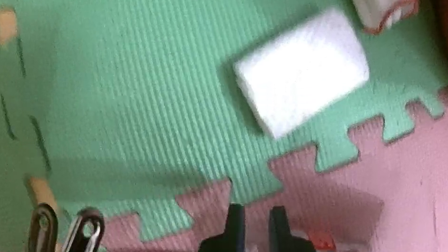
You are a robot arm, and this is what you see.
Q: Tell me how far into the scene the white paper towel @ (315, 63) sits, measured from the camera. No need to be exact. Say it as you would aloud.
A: Sixteen centimetres
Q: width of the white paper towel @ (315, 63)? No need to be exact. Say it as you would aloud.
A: Five centimetres
